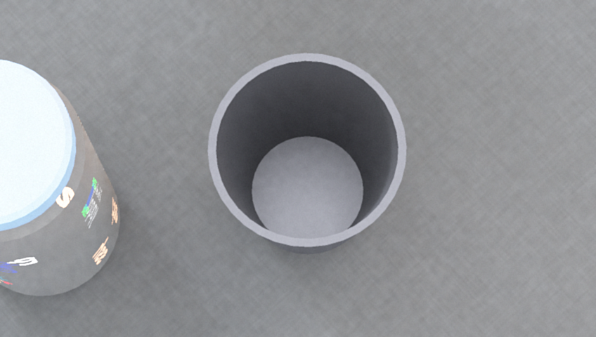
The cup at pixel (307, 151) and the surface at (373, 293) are 6.4 cm apart.
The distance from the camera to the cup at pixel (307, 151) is 81.6 cm.
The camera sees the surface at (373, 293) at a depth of 80.8 cm.
